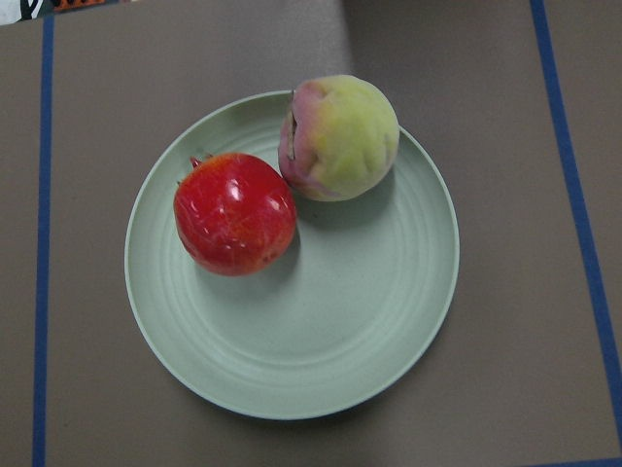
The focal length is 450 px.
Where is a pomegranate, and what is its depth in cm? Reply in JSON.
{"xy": [235, 213], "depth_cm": 27.0}
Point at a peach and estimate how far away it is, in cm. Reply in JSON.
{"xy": [340, 136], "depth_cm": 26.5}
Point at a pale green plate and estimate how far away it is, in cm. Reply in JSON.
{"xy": [321, 341], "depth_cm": 31.4}
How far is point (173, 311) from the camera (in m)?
0.31
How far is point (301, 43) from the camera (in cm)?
36.4
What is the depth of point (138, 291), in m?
0.31
